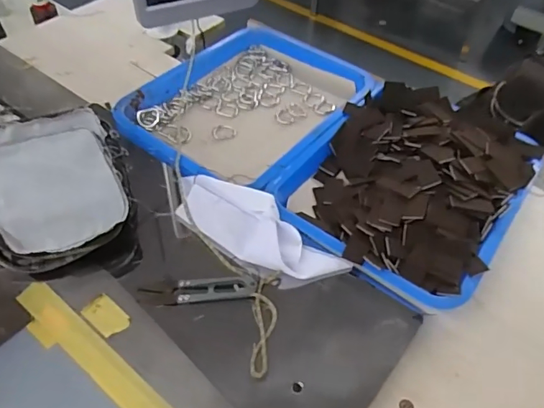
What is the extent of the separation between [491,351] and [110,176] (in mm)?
381

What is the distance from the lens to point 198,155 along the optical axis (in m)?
0.55

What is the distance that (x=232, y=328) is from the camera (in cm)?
40.4

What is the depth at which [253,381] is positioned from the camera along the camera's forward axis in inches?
14.83

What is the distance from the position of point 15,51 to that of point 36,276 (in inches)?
16.36

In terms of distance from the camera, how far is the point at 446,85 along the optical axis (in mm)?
2144

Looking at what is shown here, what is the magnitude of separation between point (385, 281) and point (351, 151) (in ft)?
0.57

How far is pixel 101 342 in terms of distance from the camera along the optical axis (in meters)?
0.39

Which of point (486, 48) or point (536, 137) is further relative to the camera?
point (486, 48)

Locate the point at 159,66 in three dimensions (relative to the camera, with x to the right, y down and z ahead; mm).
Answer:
(-156, -191, 673)

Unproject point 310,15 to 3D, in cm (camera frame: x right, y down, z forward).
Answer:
(18.0, -87.8, 225.5)

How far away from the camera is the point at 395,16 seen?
103.99 inches

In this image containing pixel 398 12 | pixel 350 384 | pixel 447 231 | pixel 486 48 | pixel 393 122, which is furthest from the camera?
pixel 398 12

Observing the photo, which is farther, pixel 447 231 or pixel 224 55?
pixel 224 55

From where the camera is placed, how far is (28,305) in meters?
0.41

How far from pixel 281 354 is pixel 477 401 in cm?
16.6

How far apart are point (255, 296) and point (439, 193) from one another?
0.712 feet

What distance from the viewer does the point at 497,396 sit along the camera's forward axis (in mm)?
400

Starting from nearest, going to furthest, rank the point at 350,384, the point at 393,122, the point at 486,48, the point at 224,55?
1. the point at 350,384
2. the point at 393,122
3. the point at 224,55
4. the point at 486,48

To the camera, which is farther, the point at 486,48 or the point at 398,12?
the point at 398,12

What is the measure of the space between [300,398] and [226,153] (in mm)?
293

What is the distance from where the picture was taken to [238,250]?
0.45 meters

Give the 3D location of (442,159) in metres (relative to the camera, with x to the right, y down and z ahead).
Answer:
(0.185, -0.048, 0.522)
